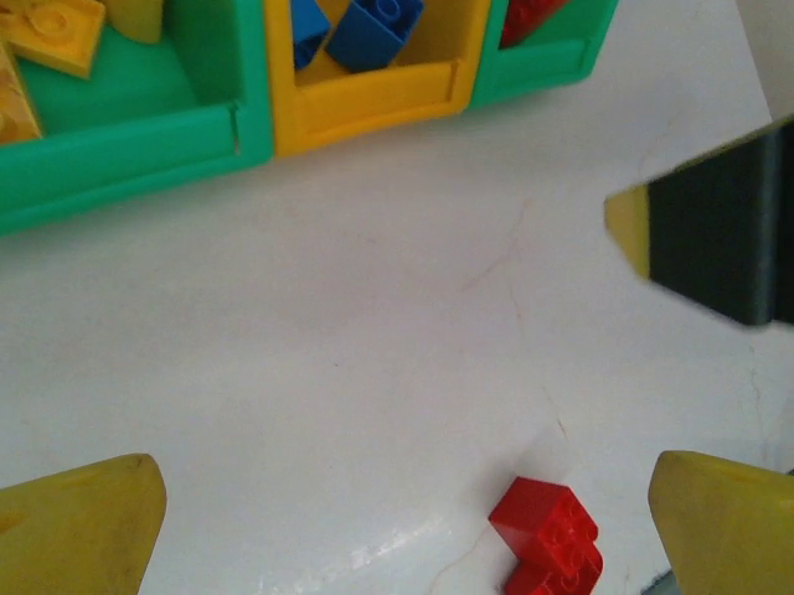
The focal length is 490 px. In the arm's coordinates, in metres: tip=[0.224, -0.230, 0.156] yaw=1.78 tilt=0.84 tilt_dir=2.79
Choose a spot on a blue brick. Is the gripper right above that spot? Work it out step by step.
Blue brick: at (376, 27)
Spot straight below the gripper: (241, 444)
Error right in the picture ≈ 0.040 m
Error up in the picture ≈ 0.193 m
Picture right, in the arm's axes = (cos(yaw), sin(yaw)) = (cos(1.78), sin(1.78)) = (-0.208, 0.978)
Picture up, in the arm's axes = (-sin(yaw), cos(yaw)) = (-0.978, -0.208)
Move = error right · picture right + error up · picture up = 0.040 · (-0.208, 0.978) + 0.193 · (-0.978, -0.208) = (-0.197, -0.001) m
New position = tip + move = (0.224, -0.230) + (-0.197, -0.001) = (0.027, -0.231) m
Length of the move = √((-0.197)² + (-0.001)²) = 0.197 m
Lined up (within 0.02 m)? 0.197 ≥ 0.02, so no
